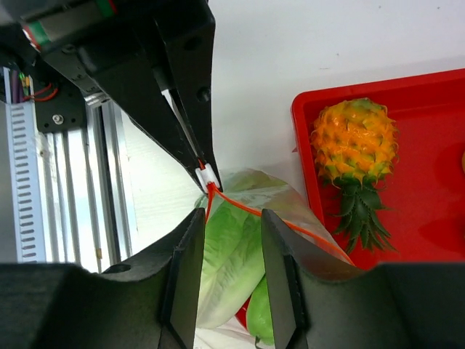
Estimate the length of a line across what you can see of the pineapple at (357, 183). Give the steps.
True size ~ 16.7 cm
Edges: (351, 100), (363, 246)
Size in the image = sqrt((363 - 351)**2 + (246 - 100)**2) = 146 px
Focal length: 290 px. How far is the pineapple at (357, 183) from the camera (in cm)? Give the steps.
Depth = focal length * true size / size in the image = 290 * 16.7 / 146 = 33.2 cm
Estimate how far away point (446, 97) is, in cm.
39.9
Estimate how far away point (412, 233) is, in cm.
39.7
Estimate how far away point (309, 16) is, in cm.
44.3
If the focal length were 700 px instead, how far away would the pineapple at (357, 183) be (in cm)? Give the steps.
Depth = focal length * true size / size in the image = 700 * 16.7 / 146 = 80.1 cm
